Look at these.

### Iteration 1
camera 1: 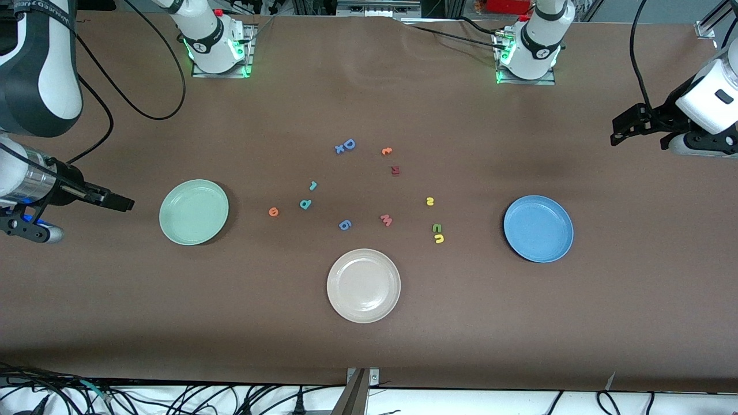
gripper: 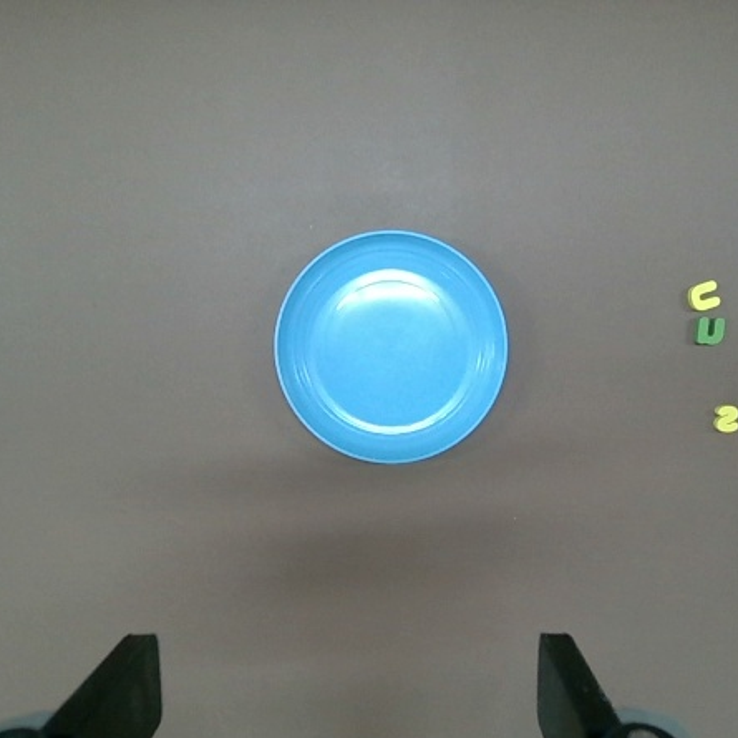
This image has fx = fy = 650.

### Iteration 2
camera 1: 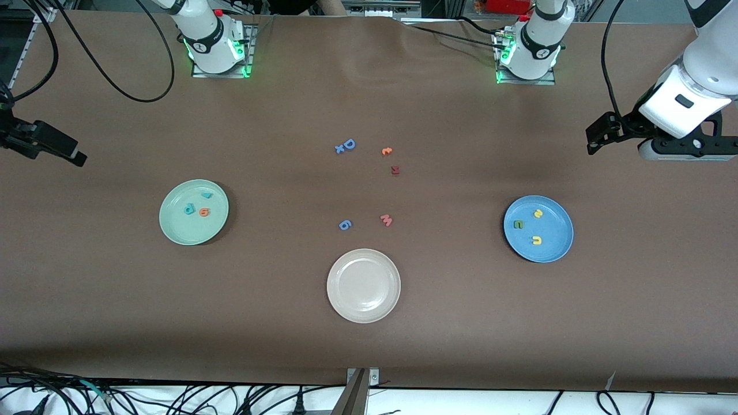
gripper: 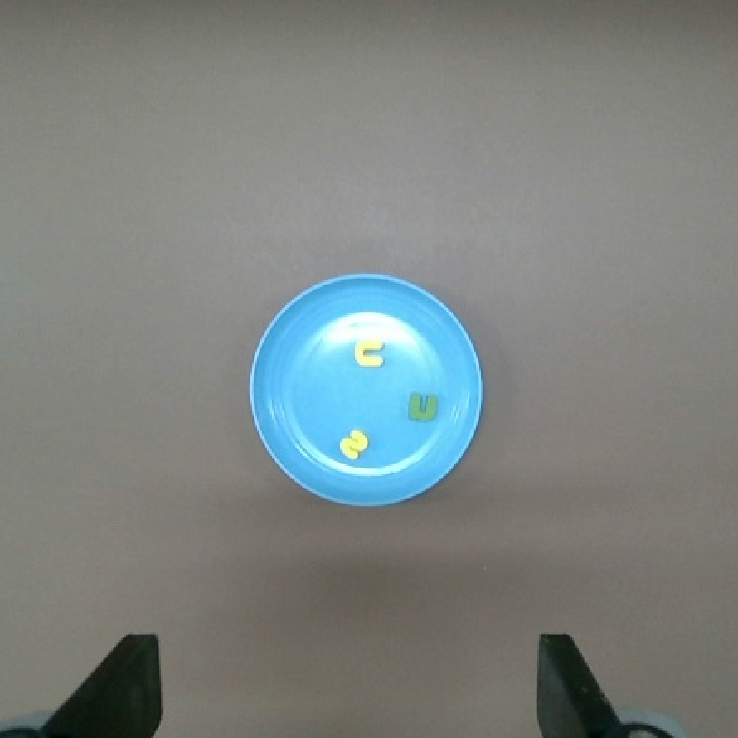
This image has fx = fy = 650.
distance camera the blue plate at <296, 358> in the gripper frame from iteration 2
Looks like 56.1 cm.

